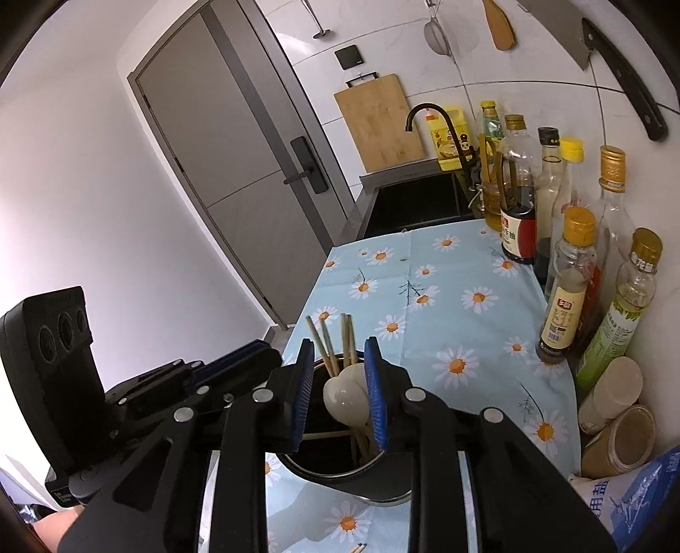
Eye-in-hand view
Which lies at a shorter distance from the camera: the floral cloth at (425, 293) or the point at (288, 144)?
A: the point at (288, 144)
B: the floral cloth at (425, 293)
B
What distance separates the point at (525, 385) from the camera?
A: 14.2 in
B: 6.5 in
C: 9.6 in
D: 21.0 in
C
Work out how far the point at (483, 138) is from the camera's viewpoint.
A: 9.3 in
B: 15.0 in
B
